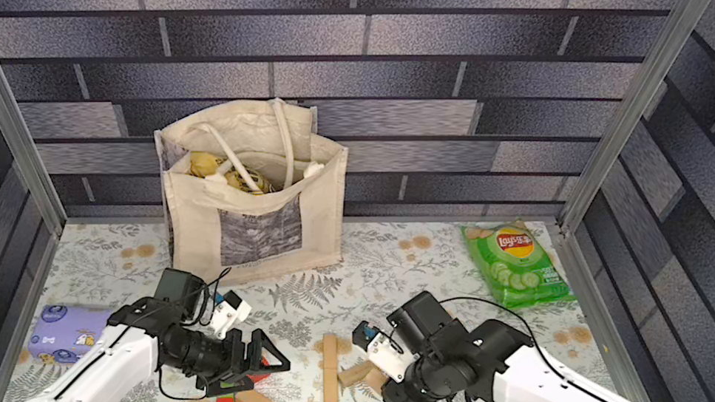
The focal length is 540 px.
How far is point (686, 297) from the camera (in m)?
0.905
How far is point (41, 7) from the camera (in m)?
0.899
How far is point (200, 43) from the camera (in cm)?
95.4
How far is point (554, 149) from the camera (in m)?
1.137
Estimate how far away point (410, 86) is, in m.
1.027
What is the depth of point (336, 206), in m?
1.043
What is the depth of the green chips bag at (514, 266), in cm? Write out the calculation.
Opposite edges: (485, 284), (544, 247)
True size ≈ 14.9 cm
Apparent size = √((544 − 485)² + (284 − 247)²) = 70 px
Depth = focal length × true size / apparent size = 540 × 14.9 / 70 = 114.9 cm
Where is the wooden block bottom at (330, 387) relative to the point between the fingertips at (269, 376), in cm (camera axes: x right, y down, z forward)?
10.5, 4.8, 13.9
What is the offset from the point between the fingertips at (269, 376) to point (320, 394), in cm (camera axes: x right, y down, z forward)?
8.7, 5.9, 13.0
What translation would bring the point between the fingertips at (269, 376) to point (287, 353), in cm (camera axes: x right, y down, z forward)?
2.8, -0.5, 19.1
